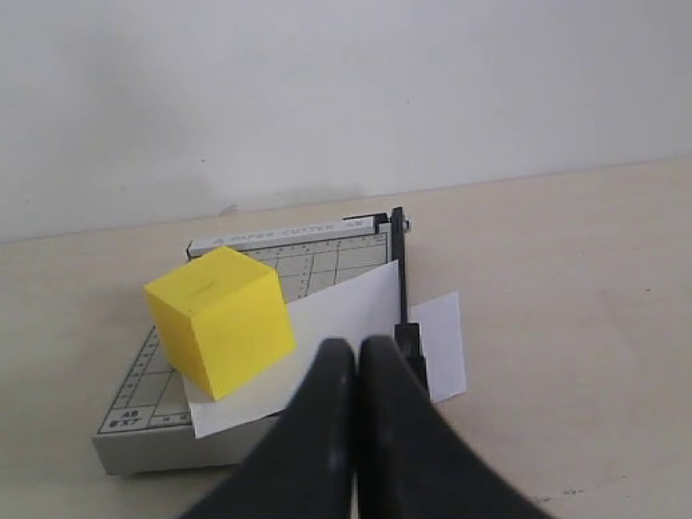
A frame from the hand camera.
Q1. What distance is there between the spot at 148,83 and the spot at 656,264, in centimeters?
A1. 49.3cm

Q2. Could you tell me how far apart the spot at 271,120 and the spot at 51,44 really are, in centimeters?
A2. 22.4cm

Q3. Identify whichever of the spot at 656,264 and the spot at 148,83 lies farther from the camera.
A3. The spot at 148,83

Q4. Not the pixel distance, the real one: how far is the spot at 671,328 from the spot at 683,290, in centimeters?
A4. 4.8cm

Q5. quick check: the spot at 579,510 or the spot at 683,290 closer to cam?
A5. The spot at 579,510

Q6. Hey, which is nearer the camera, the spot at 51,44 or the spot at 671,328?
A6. The spot at 671,328

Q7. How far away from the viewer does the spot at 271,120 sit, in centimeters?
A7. 66.5cm

